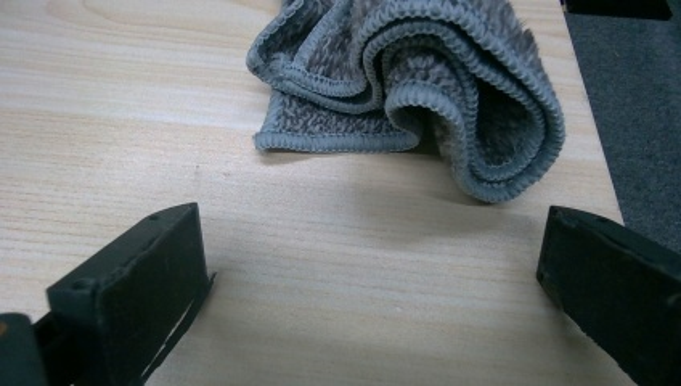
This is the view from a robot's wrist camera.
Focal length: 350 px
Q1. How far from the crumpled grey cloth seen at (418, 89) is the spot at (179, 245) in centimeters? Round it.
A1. 6

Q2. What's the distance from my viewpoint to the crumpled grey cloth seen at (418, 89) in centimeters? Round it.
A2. 8

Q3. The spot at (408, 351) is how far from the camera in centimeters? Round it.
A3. 9

